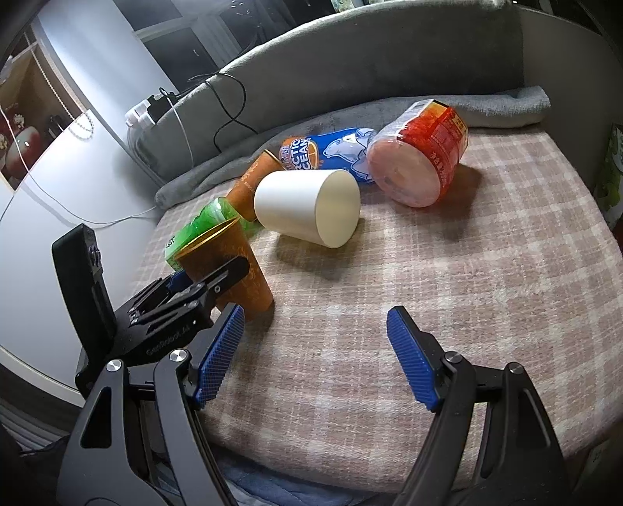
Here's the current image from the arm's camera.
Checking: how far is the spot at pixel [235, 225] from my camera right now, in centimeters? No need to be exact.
Maybe 19cm.

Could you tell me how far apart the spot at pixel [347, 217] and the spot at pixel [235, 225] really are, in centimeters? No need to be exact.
About 11cm.

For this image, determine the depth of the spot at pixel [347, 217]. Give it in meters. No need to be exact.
0.23m from the camera.

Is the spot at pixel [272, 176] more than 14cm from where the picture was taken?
Yes.

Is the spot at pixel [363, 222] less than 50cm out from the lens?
Yes.

